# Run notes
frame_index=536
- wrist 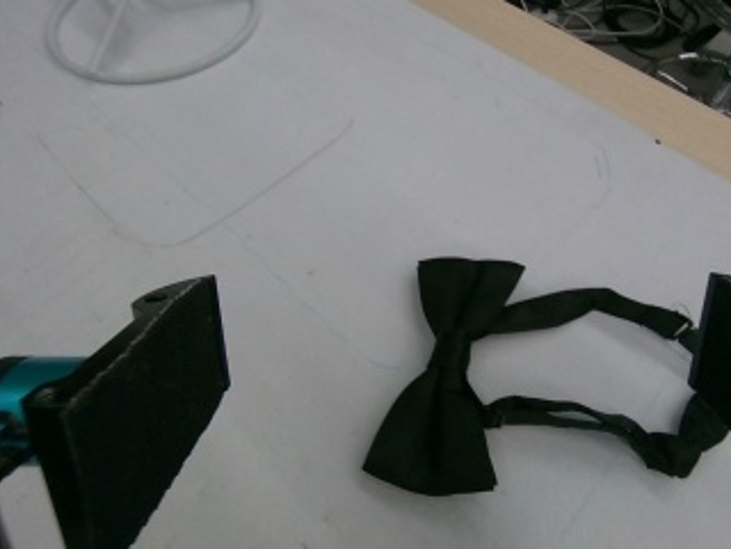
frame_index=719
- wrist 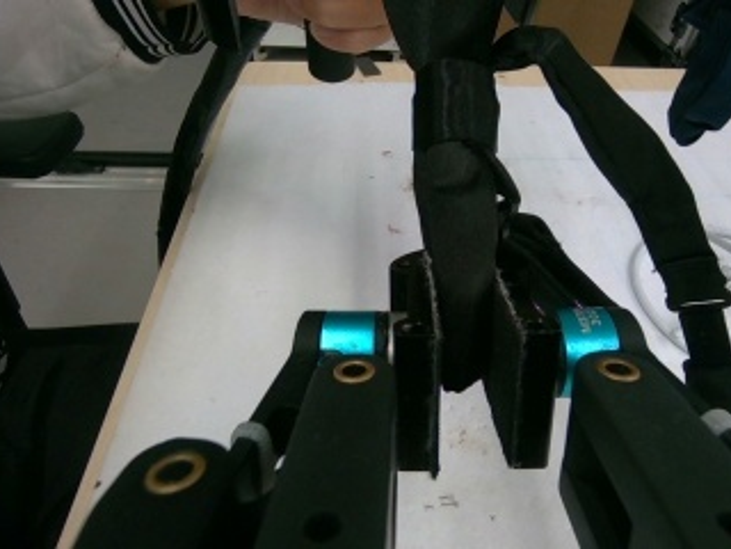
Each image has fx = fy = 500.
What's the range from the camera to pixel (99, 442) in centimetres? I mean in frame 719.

25.2 cm

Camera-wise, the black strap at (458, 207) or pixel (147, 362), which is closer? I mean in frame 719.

the black strap at (458, 207)

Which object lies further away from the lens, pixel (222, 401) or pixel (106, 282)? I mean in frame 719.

pixel (106, 282)

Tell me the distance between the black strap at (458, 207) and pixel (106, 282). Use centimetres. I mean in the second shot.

130.3 cm

